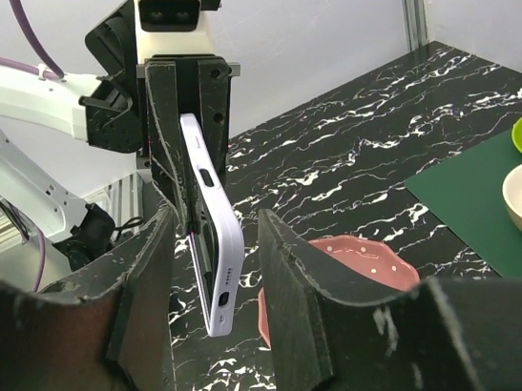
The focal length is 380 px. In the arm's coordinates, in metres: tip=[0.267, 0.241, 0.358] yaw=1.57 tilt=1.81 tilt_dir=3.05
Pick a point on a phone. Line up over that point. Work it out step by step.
Phone: at (218, 245)
Spot straight below the gripper: (237, 254)
Gap right in the picture ~ -0.009 m
Gap up in the picture ~ 0.008 m
Picture right, in the arm's axes = (cos(yaw), sin(yaw)) = (cos(1.57), sin(1.57)) = (0.001, 1.000)
Picture up, in the arm's axes = (-sin(yaw), cos(yaw)) = (-1.000, 0.001)
Move = gap right * picture right + gap up * picture up = -0.009 * (0.001, 1.000) + 0.008 * (-1.000, 0.001) = (-0.008, -0.009) m
New position = tip + move = (0.267, 0.241) + (-0.008, -0.009) = (0.259, 0.232) m
Distance to move = sqrt((-0.008)**2 + (-0.009)**2) = 0.012 m
Lined up before moving (within 0.02 m)? 0.012 < 0.02, so yes
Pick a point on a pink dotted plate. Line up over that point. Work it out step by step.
Pink dotted plate: at (372, 259)
Spot straight below the gripper: (237, 254)
Gap right in the picture ~ 0.086 m
Gap up in the picture ~ 0.208 m
Picture right, in the arm's axes = (cos(yaw), sin(yaw)) = (cos(1.57), sin(1.57)) = (0.001, 1.000)
Picture up, in the arm's axes = (-sin(yaw), cos(yaw)) = (-1.000, 0.001)
Move = gap right * picture right + gap up * picture up = 0.086 * (0.001, 1.000) + 0.208 * (-1.000, 0.001) = (-0.208, 0.086) m
New position = tip + move = (0.267, 0.241) + (-0.208, 0.086) = (0.059, 0.327) m
Distance to move = sqrt((-0.208)**2 + 0.086**2) = 0.225 m
Lined up before moving (within 0.02 m)? 0.225 >= 0.02, so no
